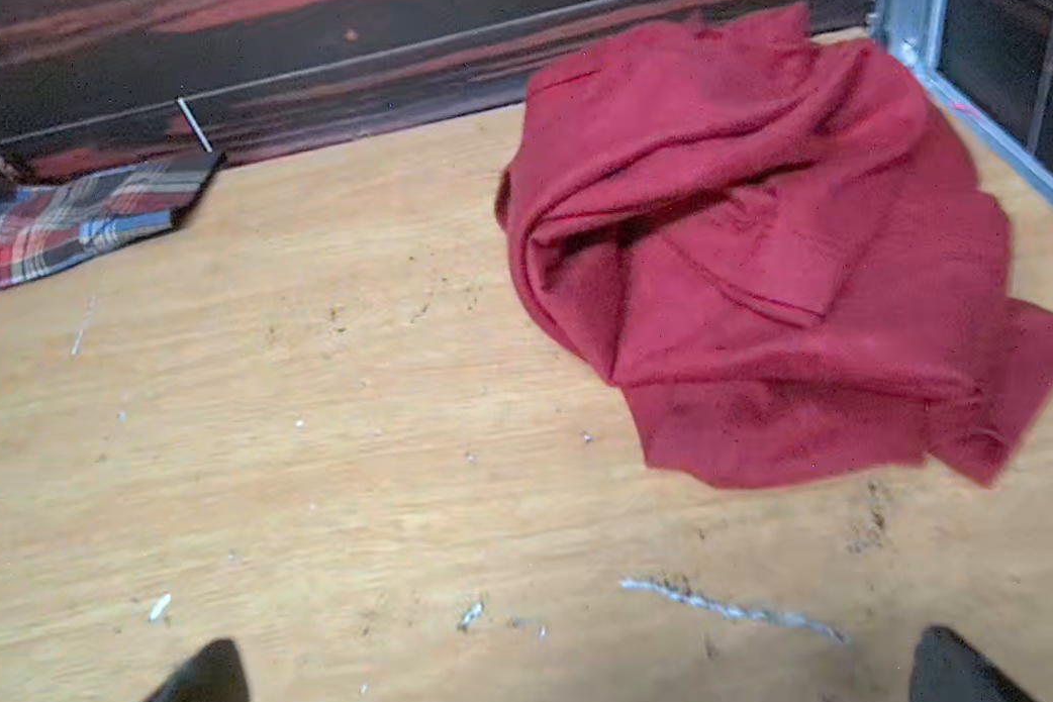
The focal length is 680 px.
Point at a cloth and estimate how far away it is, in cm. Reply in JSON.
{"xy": [757, 235], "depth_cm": 23.2}
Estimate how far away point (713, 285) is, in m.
0.240
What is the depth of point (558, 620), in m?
0.199
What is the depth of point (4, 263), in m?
0.407
